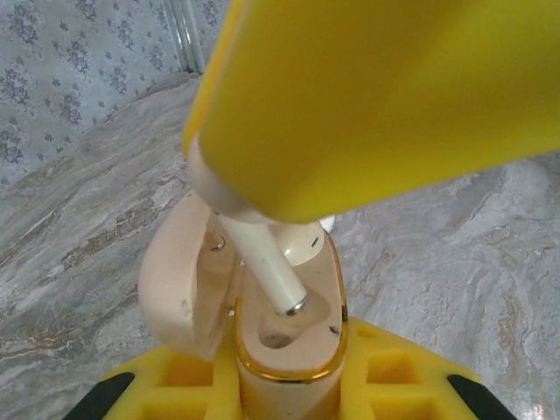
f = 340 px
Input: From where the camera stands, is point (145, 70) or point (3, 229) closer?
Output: That would be point (3, 229).
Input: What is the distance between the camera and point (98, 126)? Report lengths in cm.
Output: Approximately 58.8 cm.
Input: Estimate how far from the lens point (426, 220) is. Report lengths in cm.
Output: 37.0 cm.
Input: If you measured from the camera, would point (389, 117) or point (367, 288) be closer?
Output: I'd say point (389, 117).
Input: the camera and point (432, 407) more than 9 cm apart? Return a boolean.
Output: False
